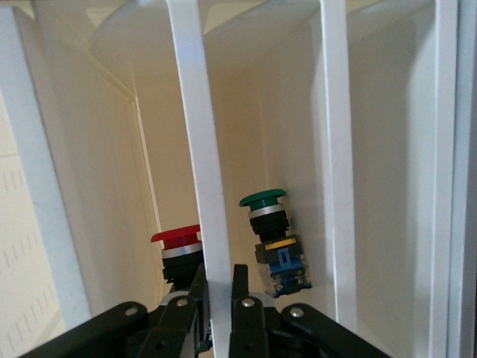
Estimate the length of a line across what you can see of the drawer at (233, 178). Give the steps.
Real span ≈ 21.5 cm
Opposite edges: (25, 178), (452, 178)
Span in pixels = 452 - 25 = 427 px
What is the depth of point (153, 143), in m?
0.427
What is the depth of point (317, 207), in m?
0.175
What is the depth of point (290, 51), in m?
0.176
